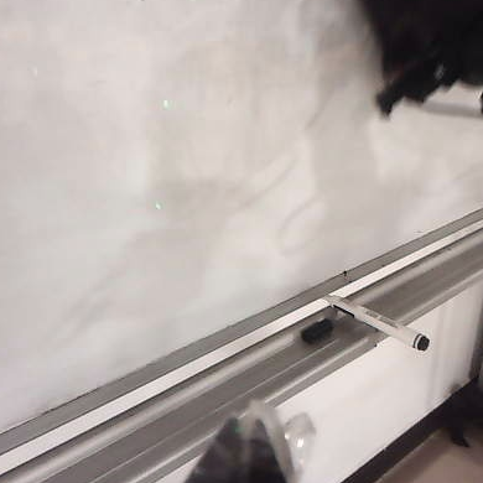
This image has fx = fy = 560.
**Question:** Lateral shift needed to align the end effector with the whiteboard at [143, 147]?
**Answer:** Roughly 4.0 inches to the left.

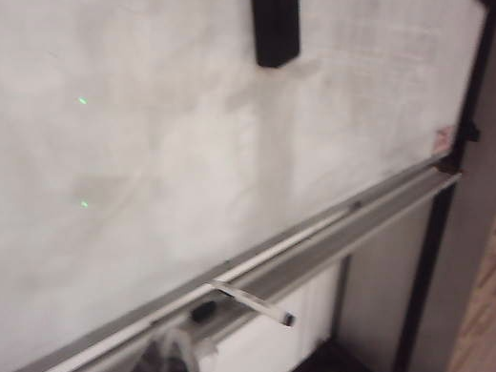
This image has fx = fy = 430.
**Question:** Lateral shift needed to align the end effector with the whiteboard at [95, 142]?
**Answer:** Roughly 3.6 inches to the left.

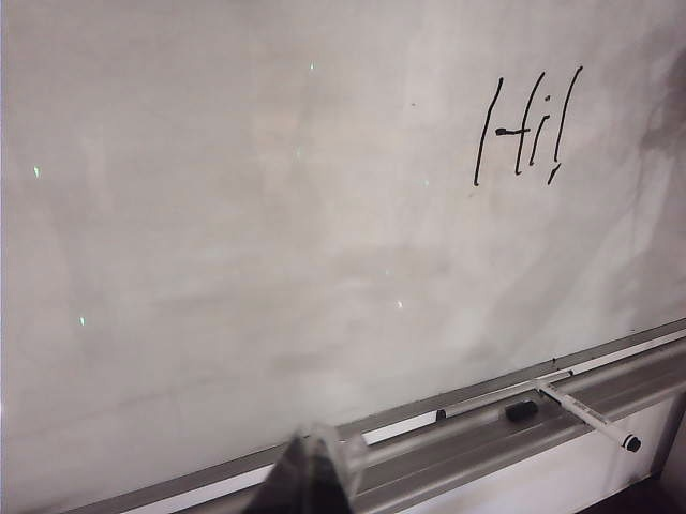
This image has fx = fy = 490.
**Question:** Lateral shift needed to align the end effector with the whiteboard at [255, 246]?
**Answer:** Roughly 2.4 inches to the left.

